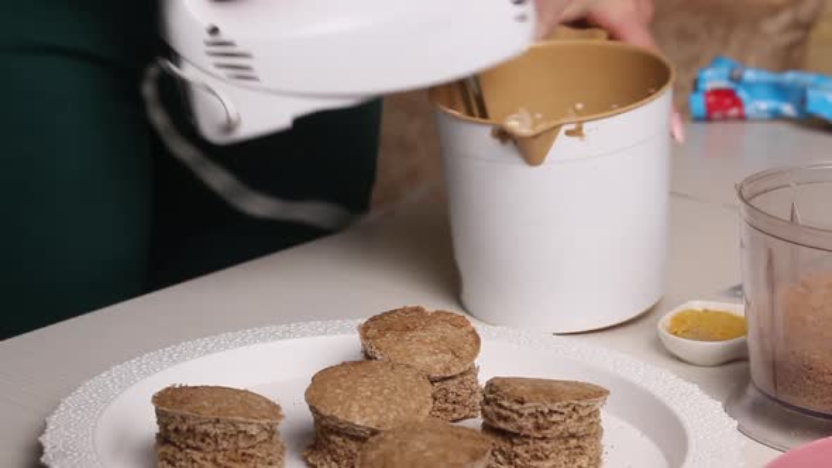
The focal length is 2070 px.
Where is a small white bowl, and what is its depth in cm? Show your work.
Location: (704, 347)
Endpoints: (659, 331), (746, 343)
Size in the image = sqrt((746 - 659)**2 + (343 - 331)**2) = 88 px
True size ~ 5.8 cm
Distance = focal length * true size / size in the image = 2070 * 5.8 / 88 = 136.4 cm
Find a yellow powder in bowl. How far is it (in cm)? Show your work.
Location: (707, 324)
Endpoints: (670, 323), (745, 326)
Size in the image = sqrt((745 - 670)**2 + (326 - 323)**2) = 75 px
True size ~ 5.0 cm
Distance = focal length * true size / size in the image = 2070 * 5.0 / 75 = 138.0 cm
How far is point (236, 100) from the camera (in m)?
1.29
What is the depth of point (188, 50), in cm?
129.0
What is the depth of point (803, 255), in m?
1.25
